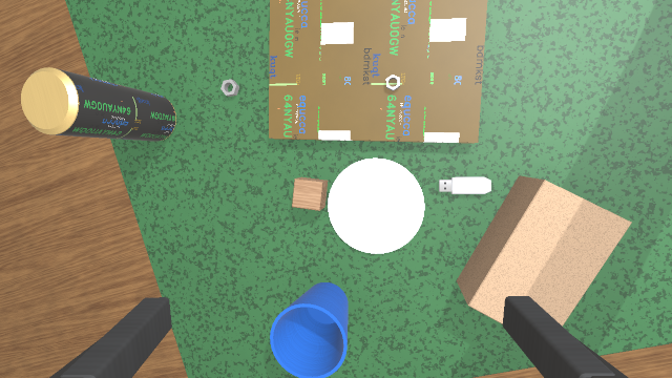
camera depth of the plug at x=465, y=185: 0.348 meters
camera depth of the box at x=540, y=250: 0.291 meters
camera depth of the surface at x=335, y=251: 0.388 meters
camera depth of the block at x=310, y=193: 0.357 meters
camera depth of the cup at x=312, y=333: 0.374 meters
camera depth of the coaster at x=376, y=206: 0.372 meters
